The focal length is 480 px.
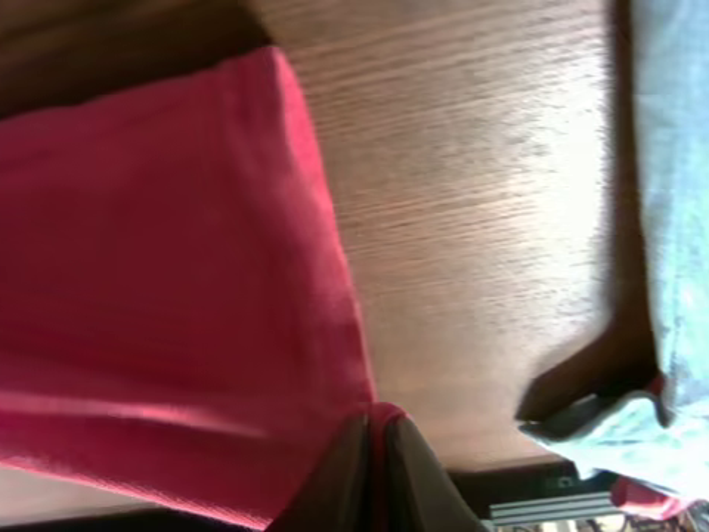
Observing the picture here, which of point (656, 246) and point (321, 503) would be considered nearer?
point (321, 503)

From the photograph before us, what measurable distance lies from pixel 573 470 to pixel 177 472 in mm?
243

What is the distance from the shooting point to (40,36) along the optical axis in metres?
0.11

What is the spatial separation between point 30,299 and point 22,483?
0.22 meters

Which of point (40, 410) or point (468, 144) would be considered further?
point (40, 410)

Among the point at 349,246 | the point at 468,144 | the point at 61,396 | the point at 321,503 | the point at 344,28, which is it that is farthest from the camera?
the point at 61,396

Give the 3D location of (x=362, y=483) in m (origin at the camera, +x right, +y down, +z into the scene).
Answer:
(0.001, 0.033, 0.072)

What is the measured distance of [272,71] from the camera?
11.2 cm

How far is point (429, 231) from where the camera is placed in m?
0.15

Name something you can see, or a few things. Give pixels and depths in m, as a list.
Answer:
- shirt (112,281): 0.163 m

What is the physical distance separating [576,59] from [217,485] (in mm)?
199

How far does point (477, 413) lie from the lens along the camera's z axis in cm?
25.1

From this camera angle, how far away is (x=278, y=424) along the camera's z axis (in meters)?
0.19

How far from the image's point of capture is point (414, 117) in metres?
0.12

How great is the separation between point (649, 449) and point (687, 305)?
0.10m

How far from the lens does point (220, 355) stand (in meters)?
0.18

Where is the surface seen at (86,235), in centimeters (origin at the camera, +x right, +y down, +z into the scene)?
(-8.3, -0.9, 15.1)

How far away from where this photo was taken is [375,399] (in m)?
0.24
